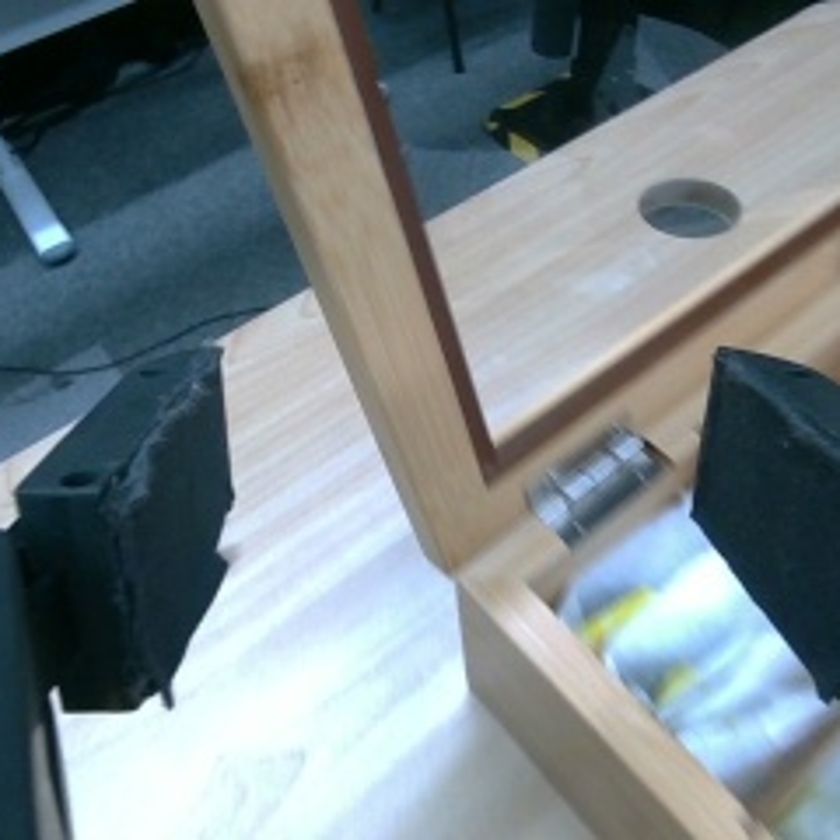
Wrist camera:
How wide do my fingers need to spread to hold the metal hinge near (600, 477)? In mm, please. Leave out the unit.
17

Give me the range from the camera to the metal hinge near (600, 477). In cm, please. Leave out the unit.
20.1

